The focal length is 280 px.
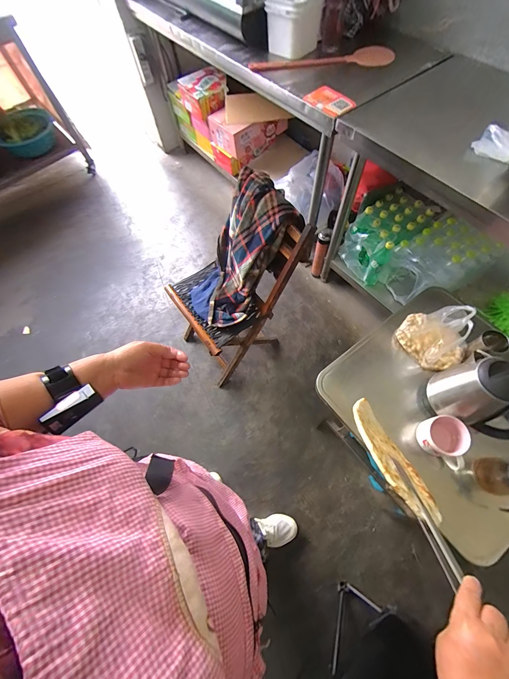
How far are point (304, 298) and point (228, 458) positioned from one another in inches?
35.77

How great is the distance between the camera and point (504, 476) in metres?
0.680

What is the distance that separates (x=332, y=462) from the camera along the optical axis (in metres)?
1.187

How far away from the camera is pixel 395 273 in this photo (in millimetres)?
1351

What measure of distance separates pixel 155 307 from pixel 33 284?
2.316 ft

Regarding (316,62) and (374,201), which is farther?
(374,201)

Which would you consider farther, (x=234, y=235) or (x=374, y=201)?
(x=374, y=201)

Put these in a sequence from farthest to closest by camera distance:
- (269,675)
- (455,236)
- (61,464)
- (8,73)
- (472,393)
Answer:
(8,73), (455,236), (269,675), (472,393), (61,464)

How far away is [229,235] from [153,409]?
0.848m

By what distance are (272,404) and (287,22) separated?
59.13 inches

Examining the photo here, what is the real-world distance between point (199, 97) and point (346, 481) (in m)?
2.142

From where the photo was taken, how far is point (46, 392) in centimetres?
37.1

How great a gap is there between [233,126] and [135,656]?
1828mm

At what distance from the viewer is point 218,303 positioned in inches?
42.20

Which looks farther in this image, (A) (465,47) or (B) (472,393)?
(A) (465,47)

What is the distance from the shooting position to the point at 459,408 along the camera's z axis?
72.7 cm

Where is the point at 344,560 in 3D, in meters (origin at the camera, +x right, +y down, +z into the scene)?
(0.335, 0.824, 1.047)

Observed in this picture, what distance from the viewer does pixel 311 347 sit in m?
1.436

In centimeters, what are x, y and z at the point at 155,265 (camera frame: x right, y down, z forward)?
(-59.0, -43.9, 167.3)

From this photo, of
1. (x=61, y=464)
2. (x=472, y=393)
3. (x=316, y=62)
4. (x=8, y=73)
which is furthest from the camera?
(x=8, y=73)

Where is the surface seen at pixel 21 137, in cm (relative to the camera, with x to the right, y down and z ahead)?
(-132.1, -114.1, 158.7)

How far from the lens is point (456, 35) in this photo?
3.319ft

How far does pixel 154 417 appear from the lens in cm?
128.6
